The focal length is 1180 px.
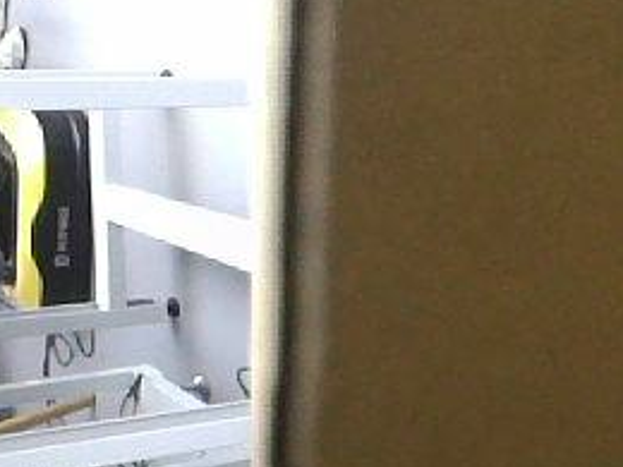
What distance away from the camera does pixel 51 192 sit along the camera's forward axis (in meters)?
3.26

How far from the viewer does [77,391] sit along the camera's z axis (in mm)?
3161

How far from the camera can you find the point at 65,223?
10.898 ft

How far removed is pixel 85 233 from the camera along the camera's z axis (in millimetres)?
3342
